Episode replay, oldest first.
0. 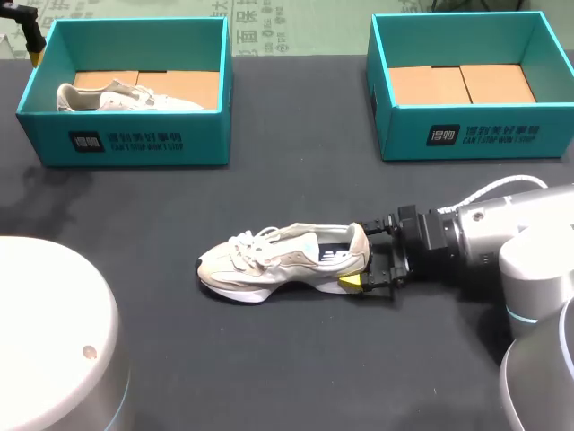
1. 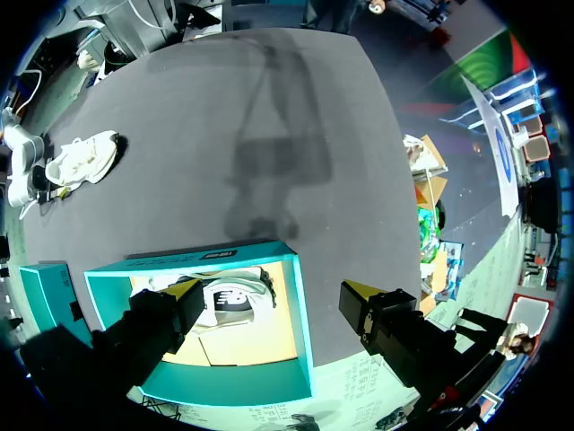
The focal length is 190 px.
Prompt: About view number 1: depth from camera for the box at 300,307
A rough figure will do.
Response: 23 cm

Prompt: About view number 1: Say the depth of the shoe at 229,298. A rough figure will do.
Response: 30 cm

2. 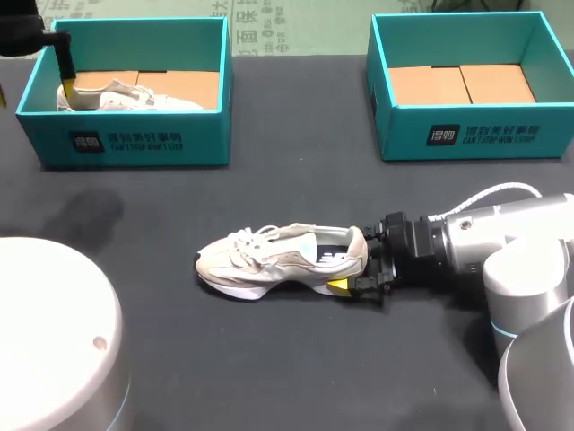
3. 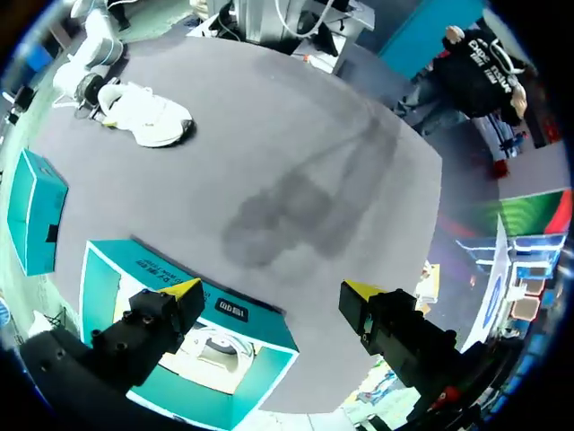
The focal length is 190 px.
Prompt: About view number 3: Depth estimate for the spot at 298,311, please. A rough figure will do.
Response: 37 cm

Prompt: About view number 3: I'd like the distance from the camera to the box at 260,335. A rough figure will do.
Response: 23 cm

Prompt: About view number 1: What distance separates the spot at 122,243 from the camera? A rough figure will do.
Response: 32 cm

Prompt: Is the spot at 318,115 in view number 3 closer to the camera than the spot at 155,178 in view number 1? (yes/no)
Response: no

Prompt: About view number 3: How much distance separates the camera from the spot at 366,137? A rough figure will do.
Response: 43 cm

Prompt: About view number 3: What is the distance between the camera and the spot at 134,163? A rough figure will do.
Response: 33 cm

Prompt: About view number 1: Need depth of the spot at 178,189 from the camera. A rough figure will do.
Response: 34 cm

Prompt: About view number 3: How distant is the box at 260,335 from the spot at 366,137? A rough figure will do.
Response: 49 cm

